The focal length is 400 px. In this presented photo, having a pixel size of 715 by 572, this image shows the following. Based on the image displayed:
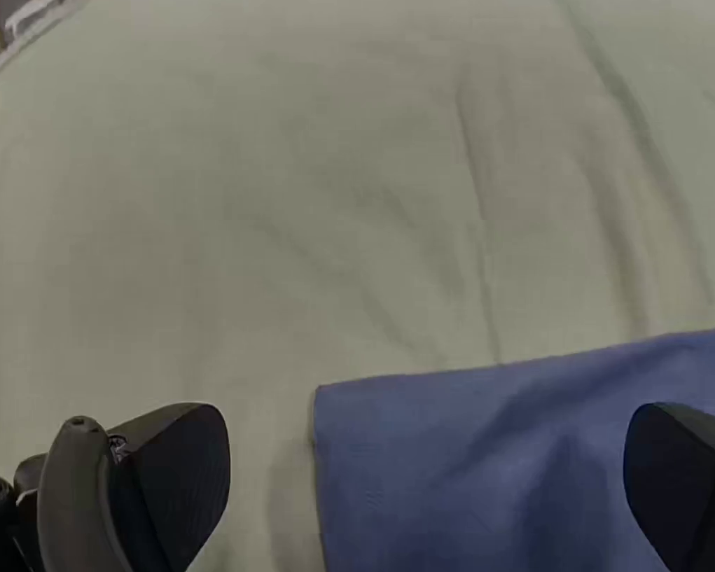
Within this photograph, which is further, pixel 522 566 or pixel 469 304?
pixel 469 304

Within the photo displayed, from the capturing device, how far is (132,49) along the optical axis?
0.320m

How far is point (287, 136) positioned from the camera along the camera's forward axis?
0.202m

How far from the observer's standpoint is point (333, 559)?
102 mm

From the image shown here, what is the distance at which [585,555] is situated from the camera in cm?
8.7

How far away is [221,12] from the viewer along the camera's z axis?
12.93 inches

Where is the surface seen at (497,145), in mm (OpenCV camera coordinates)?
(68, -69, 178)

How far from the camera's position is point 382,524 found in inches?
4.12

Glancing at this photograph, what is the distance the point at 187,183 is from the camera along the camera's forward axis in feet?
0.640

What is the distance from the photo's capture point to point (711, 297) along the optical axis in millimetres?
121

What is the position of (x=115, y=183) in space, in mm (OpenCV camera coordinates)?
(-145, -53, 206)

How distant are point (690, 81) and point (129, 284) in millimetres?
380

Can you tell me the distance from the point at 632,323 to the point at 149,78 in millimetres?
361

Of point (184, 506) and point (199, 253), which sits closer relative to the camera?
point (184, 506)

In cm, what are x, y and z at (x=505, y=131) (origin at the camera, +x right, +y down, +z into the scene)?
(7.5, -7.9, 18.3)

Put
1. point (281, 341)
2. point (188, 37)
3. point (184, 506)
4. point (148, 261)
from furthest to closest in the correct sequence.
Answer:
point (188, 37) → point (148, 261) → point (281, 341) → point (184, 506)

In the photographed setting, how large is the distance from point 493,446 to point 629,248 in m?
0.100

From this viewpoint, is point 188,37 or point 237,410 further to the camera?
point 188,37

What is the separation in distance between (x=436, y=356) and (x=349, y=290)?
4.1 cm

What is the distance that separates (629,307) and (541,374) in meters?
0.047

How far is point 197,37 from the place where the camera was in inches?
11.88

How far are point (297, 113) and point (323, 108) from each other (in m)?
0.015

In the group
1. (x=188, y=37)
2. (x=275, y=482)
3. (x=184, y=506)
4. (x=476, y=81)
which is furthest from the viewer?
(x=188, y=37)
